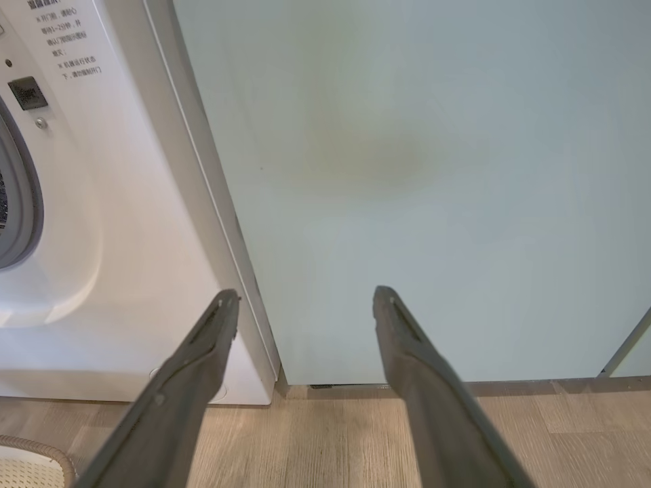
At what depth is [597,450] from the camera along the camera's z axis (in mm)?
447

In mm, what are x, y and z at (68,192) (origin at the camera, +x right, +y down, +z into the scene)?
(-231, -46, 277)

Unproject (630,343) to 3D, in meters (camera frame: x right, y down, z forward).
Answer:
(0.357, 0.116, 0.395)

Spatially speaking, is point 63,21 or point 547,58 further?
point 547,58

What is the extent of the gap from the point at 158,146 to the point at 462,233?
0.838 ft

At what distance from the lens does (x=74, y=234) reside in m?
0.31

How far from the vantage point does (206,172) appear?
0.26 m

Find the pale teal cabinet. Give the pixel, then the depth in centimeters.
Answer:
(445, 170), 25.4 centimeters

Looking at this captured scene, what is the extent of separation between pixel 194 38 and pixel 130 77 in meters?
0.05

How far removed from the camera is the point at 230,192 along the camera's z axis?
262 millimetres

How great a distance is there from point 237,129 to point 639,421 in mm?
651

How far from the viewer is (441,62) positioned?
0.685ft

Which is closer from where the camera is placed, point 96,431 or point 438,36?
point 438,36

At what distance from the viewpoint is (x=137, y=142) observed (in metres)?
0.23

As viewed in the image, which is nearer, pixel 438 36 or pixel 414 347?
pixel 414 347

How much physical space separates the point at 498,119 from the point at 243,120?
0.578 feet

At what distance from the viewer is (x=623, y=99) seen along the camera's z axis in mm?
224

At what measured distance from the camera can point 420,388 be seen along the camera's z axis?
0.239 feet

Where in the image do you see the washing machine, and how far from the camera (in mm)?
(127, 271), 314 mm
